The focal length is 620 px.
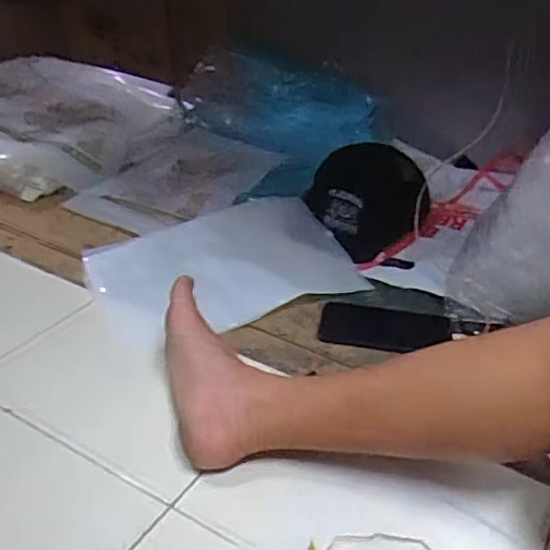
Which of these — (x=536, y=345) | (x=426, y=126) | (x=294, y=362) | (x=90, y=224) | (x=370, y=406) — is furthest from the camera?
(x=426, y=126)

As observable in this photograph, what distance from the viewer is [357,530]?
534mm

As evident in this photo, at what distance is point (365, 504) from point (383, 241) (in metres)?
0.493

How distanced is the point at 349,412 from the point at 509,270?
30.8 cm

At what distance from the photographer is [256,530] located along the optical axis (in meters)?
0.542

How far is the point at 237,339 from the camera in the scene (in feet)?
2.470

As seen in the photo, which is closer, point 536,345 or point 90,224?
point 536,345

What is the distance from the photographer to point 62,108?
1.310m

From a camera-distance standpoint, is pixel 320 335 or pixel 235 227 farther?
pixel 235 227

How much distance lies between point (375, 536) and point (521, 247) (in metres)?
0.377

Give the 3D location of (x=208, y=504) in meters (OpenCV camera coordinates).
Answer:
(-0.060, 0.208, 0.563)

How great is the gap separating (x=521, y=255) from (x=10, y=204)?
0.825 m

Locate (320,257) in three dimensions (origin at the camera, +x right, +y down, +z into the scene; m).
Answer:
(0.069, -0.026, 0.928)

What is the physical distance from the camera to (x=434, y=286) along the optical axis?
2.800ft

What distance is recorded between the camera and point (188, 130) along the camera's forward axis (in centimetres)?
134.7

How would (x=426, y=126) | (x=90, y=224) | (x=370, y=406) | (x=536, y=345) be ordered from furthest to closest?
(x=426, y=126), (x=90, y=224), (x=370, y=406), (x=536, y=345)

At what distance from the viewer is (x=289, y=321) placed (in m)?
0.775

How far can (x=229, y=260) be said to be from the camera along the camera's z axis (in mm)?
910

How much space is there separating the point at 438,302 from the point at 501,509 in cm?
30.8

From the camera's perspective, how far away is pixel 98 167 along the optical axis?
44.23 inches

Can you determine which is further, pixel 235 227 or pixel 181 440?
pixel 235 227

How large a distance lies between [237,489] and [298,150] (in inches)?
37.11

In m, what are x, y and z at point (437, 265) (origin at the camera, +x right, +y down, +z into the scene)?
(0.233, -0.014, 0.888)
